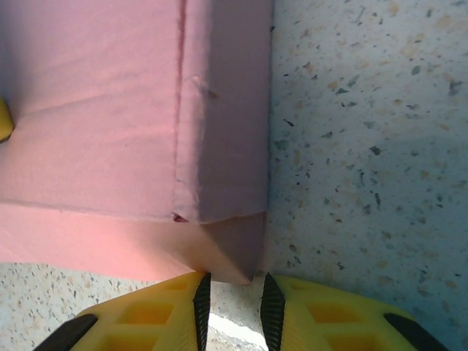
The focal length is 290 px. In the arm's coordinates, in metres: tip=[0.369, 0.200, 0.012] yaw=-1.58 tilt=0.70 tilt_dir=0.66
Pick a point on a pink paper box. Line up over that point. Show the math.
Pink paper box: at (134, 157)
Where the gripper would land: (239, 284)
Error right in the image ≈ -0.013 m
Error up in the image ≈ 0.039 m
Image right, in the arm's axes = (cos(yaw), sin(yaw)) = (cos(-1.58), sin(-1.58)) = (-0.009, -1.000)
Image up, in the arm's axes = (-sin(yaw), cos(yaw)) = (1.000, -0.009)
Move = error right × image right + error up × image up = -0.013 × (-0.009, -1.000) + 0.039 × (1.000, -0.009) = (0.039, 0.013) m
Goal = tip + move = (0.369, 0.200) + (0.039, 0.013) = (0.408, 0.213) m
Length of the move = √(0.039² + 0.013²) = 0.041 m
Lined up to begin with (within 0.02 m)? 0.041 ≥ 0.02, so no
